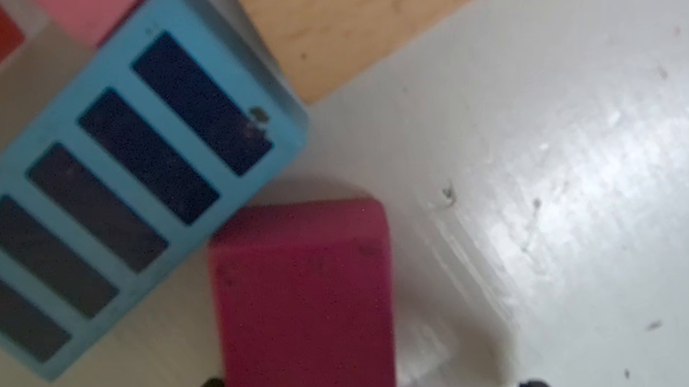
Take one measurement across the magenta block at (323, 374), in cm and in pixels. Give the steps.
Real span ~ 2.7 cm
Edge pixels: (226, 385), (396, 366)
Span in the image = sqrt((396 - 226)**2 + (385 - 366)**2) = 171 px
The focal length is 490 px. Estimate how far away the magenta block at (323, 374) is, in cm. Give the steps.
Distance = focal length * real span / span in the image = 490 * 2.7 / 171 = 7.7 cm
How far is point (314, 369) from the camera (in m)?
0.08
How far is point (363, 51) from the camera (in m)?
0.07
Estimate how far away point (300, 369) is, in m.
0.08
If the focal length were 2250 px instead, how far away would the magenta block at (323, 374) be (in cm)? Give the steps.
Distance = focal length * real span / span in the image = 2250 * 2.7 / 171 = 35.5 cm
